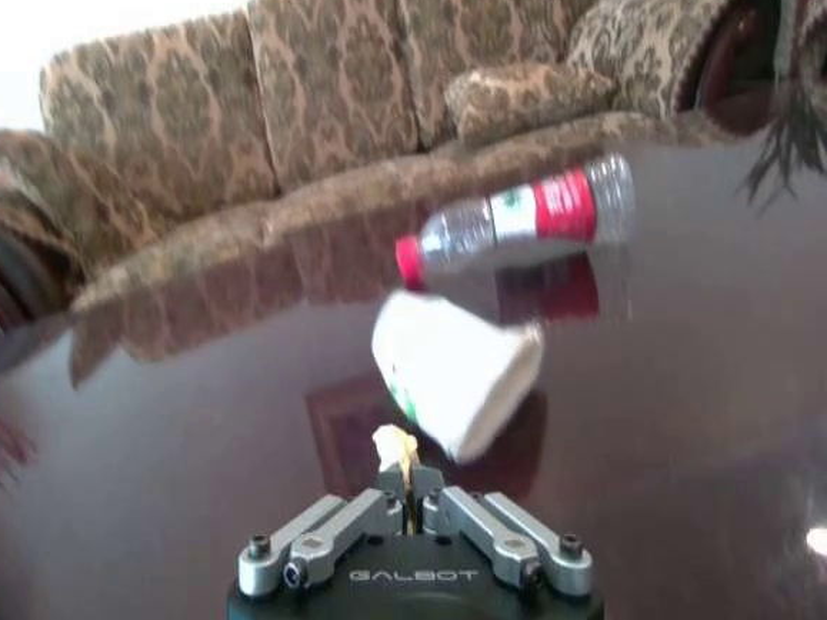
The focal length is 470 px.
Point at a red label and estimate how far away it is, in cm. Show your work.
Location: (564, 205)
Edges: (536, 209), (594, 204)
Apparent size = sqrt((594 - 536)^2 + (209 - 204)^2) = 58 px
Actual size: about 5.2 cm
Distance = focal length * actual size / apparent size = 470 * 5.2 / 58 = 42.1 cm
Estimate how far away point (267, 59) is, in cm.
162.0
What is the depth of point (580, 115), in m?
1.300
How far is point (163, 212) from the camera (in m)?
1.611
